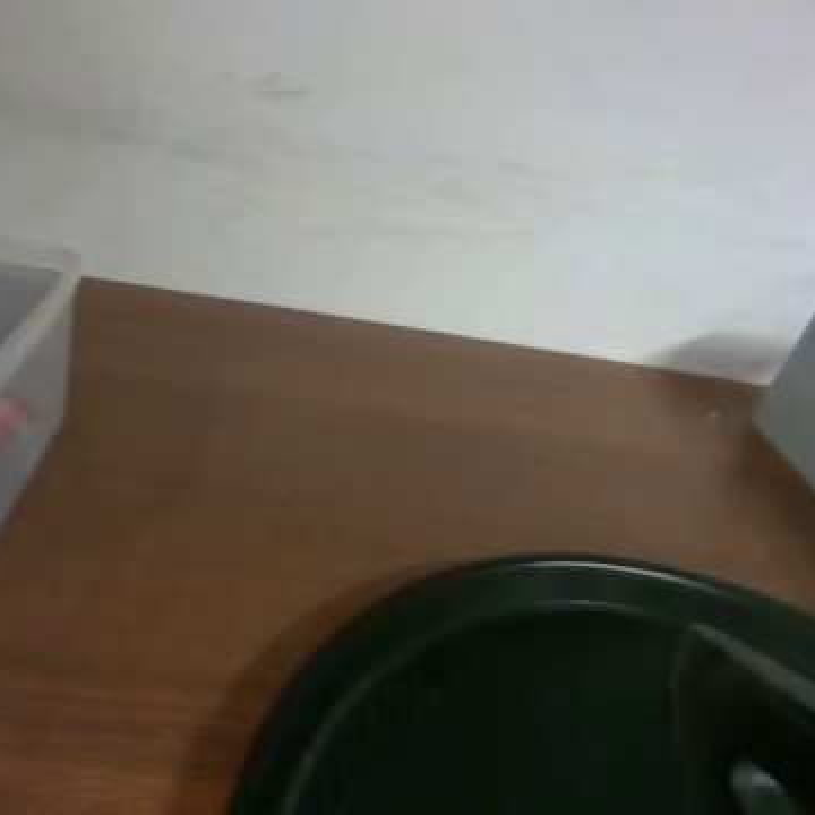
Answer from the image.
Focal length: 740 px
- How far past the fingertips, in the pointing direction, is the tub at (3,431)?
- 204mm
- Estimate how far the tub at (3,431) sits to the left or right of the gripper tips.
- 134mm left
